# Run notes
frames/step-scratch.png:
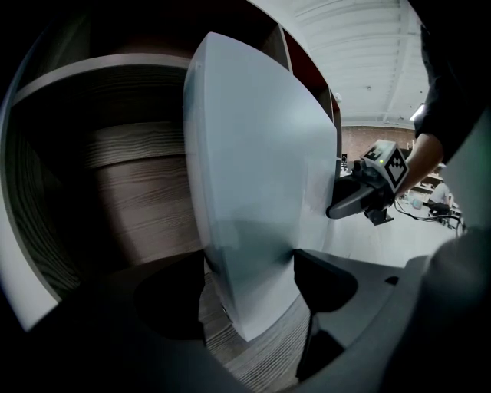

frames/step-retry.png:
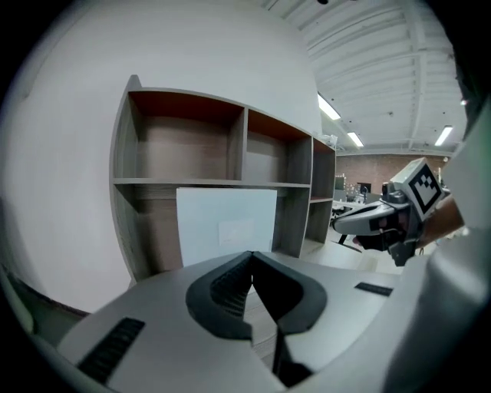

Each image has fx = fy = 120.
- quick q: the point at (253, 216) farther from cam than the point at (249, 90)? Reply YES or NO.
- NO
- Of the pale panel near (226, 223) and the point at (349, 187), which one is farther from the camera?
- the point at (349, 187)
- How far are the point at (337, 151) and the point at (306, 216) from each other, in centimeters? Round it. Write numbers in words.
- five hundred thirty-one centimetres
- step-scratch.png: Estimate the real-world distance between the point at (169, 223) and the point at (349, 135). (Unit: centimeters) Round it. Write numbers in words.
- five hundred fifty-two centimetres
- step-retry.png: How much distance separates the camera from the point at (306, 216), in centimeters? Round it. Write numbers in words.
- forty-six centimetres
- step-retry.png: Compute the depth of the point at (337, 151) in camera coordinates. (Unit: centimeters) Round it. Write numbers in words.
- three hundred ninety-four centimetres
